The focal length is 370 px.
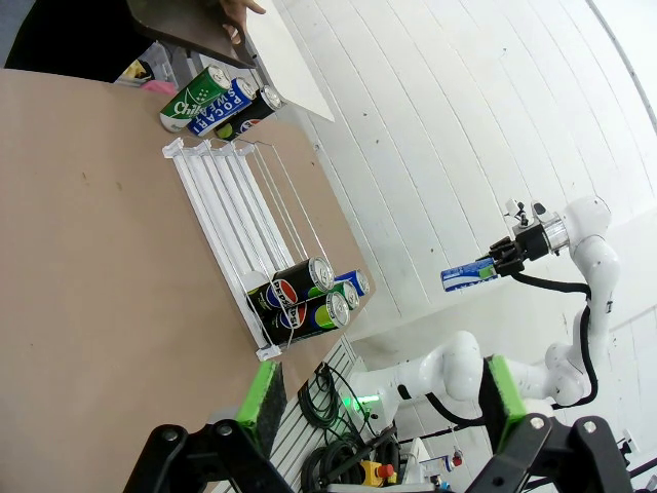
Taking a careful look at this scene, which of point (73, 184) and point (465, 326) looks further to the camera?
point (465, 326)

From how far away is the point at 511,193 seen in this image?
184.4 centimetres

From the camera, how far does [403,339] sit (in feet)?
7.171

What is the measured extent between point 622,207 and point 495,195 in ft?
2.599

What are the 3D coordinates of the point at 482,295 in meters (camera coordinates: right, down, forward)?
(0.884, 0.255, 1.983)

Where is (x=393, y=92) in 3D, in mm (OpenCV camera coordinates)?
(378, -896, 1973)

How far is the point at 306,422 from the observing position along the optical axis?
0.836m

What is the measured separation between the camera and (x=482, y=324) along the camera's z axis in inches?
78.85

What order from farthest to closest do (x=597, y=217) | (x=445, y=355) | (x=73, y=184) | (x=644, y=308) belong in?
1. (x=644, y=308)
2. (x=445, y=355)
3. (x=597, y=217)
4. (x=73, y=184)

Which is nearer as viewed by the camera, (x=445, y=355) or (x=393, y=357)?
(x=445, y=355)

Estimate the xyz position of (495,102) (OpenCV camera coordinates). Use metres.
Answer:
(0.922, -0.812, 1.792)

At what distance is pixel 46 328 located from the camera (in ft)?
0.961

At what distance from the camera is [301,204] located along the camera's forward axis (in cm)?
93.2

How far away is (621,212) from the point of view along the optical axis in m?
1.621

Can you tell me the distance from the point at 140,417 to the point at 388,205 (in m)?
1.879

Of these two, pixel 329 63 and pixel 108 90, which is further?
pixel 329 63

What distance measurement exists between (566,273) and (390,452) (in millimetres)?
1441

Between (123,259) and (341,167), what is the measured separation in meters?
1.835

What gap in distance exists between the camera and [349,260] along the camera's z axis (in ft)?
3.571

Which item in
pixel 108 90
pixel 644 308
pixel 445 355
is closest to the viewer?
pixel 108 90

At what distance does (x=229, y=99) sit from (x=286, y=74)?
82.8 cm

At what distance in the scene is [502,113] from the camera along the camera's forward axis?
5.870 feet

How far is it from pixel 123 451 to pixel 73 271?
0.663 feet
